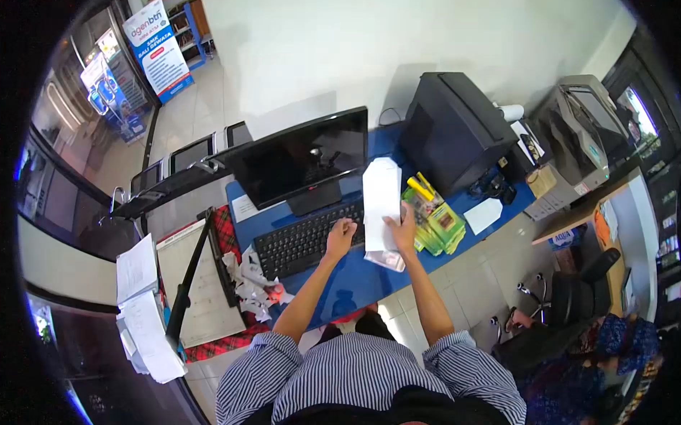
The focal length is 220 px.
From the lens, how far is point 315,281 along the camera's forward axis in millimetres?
460

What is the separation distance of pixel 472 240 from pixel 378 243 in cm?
41.5

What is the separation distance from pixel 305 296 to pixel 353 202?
0.386 m

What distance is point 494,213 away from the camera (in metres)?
0.741

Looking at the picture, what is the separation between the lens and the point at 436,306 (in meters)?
0.402

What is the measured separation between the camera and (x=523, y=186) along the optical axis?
2.524 ft

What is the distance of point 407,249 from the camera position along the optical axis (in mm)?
495

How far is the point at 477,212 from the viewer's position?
0.734m

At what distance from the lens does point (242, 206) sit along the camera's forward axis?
72.9cm

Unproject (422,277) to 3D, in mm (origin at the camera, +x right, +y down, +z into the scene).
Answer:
(177, 142, 442)

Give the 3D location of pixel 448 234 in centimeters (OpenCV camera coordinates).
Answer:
(33.7, 6.9, 63.0)

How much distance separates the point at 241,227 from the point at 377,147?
0.646 m

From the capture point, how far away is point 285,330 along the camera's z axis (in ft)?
1.221

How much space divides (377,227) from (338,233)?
0.386ft

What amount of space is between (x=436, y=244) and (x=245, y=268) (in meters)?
0.613

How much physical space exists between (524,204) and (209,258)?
4.334 feet

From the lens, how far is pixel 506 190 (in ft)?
2.471

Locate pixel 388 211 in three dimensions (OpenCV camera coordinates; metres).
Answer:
(0.131, -0.004, 0.597)
